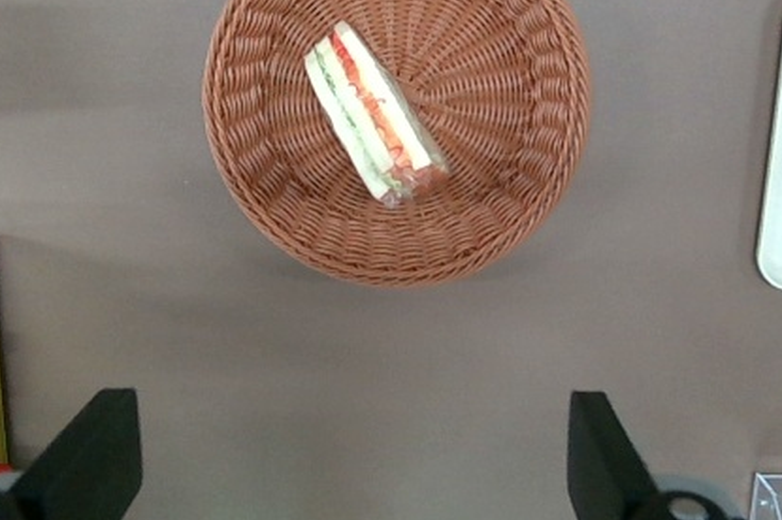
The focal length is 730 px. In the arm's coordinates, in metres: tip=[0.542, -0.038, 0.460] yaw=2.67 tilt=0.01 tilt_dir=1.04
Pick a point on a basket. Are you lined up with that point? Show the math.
Basket: at (259, 179)
Going straight down, the gripper lands at: (393, 156)
Offset right in the picture: about -0.110 m
Offset up in the picture: about -0.033 m
Picture right, in the arm's axes = (cos(yaw), sin(yaw)) = (cos(2.67), sin(2.67)) = (-0.891, 0.454)
Picture up, in the arm's axes = (-sin(yaw), cos(yaw)) = (-0.454, -0.891)
Move = offset right * picture right + offset up * picture up = -0.110 * (-0.891, 0.454) + (-0.033) * (-0.454, -0.891) = (0.113, -0.021) m
New position = tip + move = (0.542, -0.038) + (0.113, -0.021) = (0.655, -0.059) m
Distance to move = sqrt(0.113^2 + (-0.021)^2) = 0.115 m
Lined up (within 0.02 m)? 0.115 >= 0.02, so no
